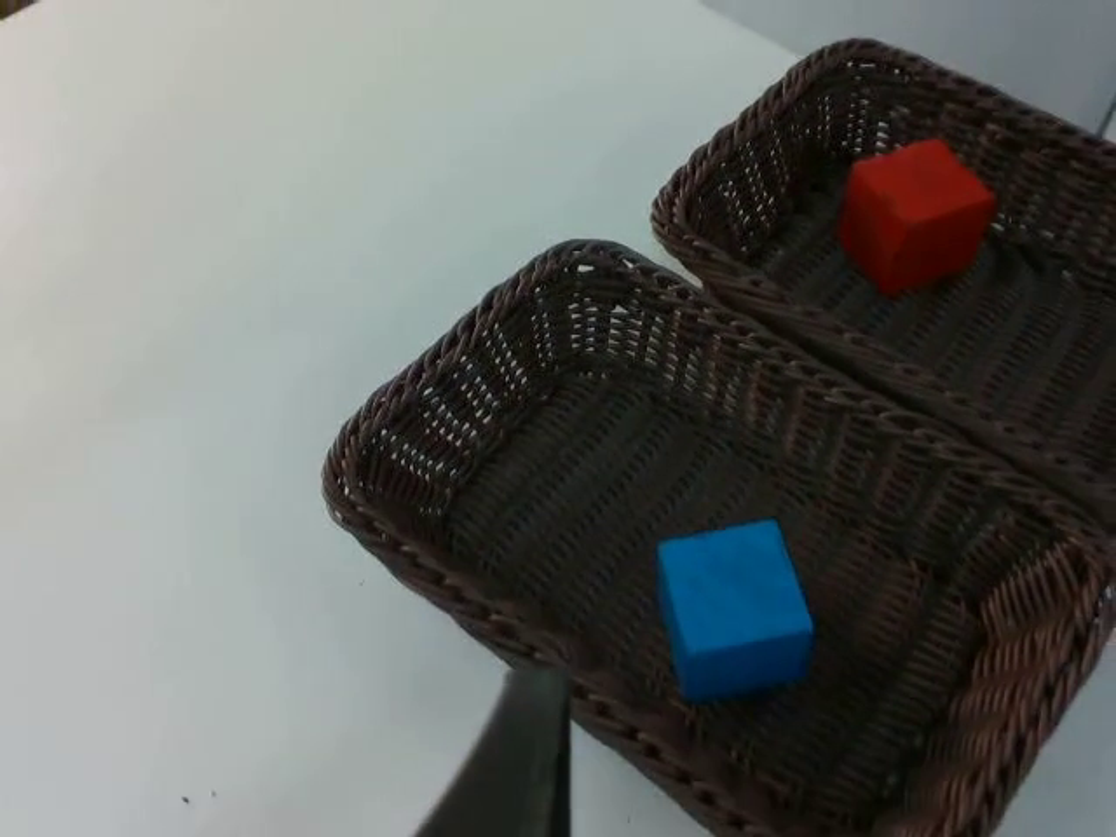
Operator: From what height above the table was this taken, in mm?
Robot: around 442 mm
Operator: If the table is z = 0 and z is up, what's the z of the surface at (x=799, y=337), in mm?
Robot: around 66 mm
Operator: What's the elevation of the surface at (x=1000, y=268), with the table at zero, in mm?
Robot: around 17 mm
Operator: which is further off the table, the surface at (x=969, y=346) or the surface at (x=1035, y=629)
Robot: the surface at (x=1035, y=629)
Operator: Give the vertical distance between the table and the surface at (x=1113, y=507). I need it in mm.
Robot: around 69 mm
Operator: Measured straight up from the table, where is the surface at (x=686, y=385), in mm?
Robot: around 25 mm
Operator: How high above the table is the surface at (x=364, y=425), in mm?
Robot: around 64 mm
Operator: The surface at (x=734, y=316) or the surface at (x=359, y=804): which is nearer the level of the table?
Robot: the surface at (x=359, y=804)
